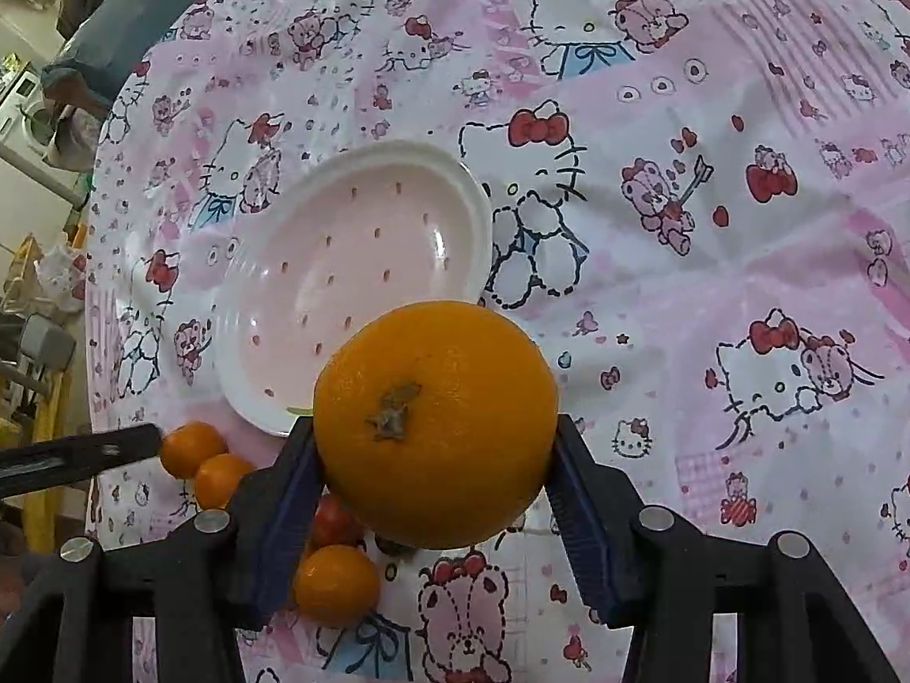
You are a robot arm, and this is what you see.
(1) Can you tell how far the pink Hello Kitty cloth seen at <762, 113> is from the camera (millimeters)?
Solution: about 202 millimeters
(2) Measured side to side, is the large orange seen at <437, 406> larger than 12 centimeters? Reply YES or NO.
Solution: NO
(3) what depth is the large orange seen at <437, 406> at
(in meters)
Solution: about 0.097 meters
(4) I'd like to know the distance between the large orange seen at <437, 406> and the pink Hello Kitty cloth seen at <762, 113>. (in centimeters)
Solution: about 23.7 centimeters
